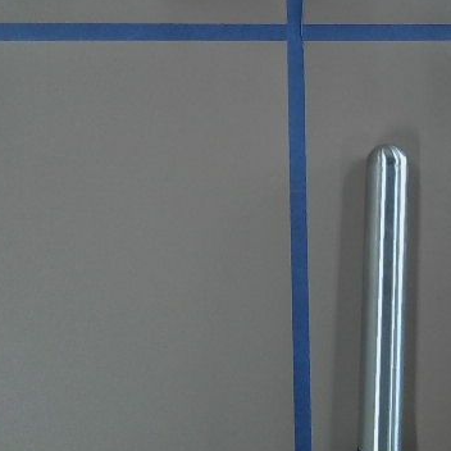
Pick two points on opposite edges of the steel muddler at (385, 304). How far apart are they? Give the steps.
Real span ≈ 2.4 cm
Endpoints: (364, 304), (405, 305)
Apparent span = √((405 - 364)² + (305 - 304)²) = 41 px
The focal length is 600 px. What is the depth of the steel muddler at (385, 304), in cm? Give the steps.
Depth = focal length · real span / apparent span = 600 · 2.4 / 41 = 35.1 cm
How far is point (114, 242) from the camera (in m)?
0.338
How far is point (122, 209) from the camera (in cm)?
33.8
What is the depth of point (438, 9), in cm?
35.6
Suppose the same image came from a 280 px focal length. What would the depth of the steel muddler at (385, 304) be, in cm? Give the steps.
Depth = focal length · real span / apparent span = 280 · 2.4 / 41 = 16.4 cm
